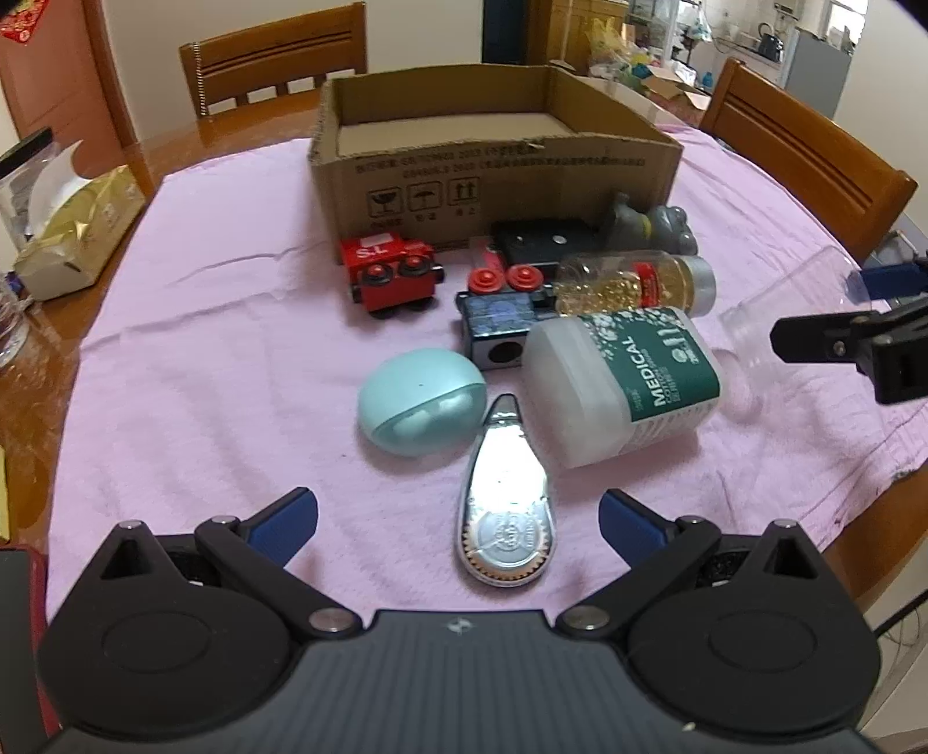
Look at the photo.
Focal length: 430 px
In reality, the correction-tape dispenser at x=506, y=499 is 0.04 meters wide.
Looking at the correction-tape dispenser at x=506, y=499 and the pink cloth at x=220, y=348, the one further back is the pink cloth.
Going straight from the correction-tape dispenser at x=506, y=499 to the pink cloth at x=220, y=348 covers 0.18 meters.
